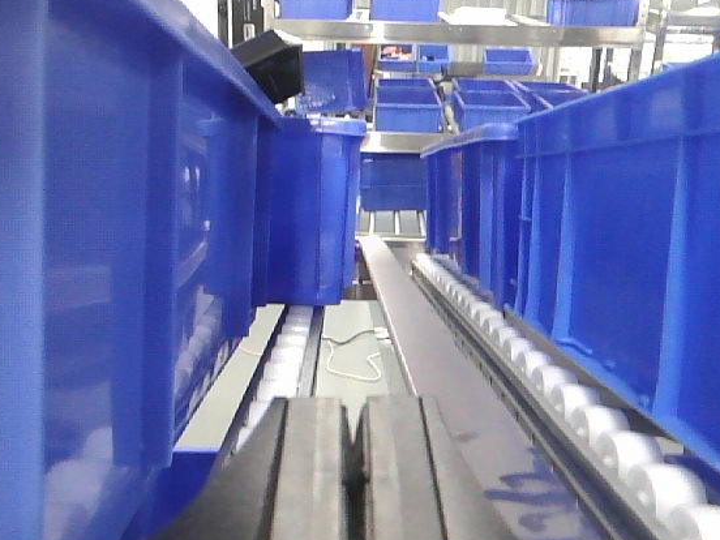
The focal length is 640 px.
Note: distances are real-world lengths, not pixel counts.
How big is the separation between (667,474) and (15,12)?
0.293m

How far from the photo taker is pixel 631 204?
0.352 meters

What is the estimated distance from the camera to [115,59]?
0.582 feet

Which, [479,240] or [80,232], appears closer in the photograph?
[80,232]

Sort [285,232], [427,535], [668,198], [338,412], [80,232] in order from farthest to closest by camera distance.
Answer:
[285,232] → [668,198] → [80,232] → [338,412] → [427,535]

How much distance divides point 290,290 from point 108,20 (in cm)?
44.6

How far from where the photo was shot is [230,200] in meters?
0.361

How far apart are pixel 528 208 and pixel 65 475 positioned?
1.344 feet

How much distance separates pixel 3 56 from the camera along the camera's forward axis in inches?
4.66

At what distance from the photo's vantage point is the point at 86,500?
183 mm

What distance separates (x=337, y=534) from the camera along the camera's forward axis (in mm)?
75

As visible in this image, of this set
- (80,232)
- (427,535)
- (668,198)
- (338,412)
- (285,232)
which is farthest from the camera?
(285,232)

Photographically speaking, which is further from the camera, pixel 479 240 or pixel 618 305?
pixel 479 240

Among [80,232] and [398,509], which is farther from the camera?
[80,232]

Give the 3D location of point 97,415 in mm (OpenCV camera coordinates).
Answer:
(-77, 43, 188)

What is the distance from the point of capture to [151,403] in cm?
22.6

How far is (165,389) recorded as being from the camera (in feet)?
0.745

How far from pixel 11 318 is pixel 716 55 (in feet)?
0.871

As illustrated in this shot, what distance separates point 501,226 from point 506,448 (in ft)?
0.942

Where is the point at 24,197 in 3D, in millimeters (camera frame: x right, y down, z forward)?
(-65, -14, 123)

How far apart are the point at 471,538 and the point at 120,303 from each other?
0.505 feet

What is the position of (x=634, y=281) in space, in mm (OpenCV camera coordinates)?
(145, 6, 348)

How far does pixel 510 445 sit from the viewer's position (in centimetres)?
33.5
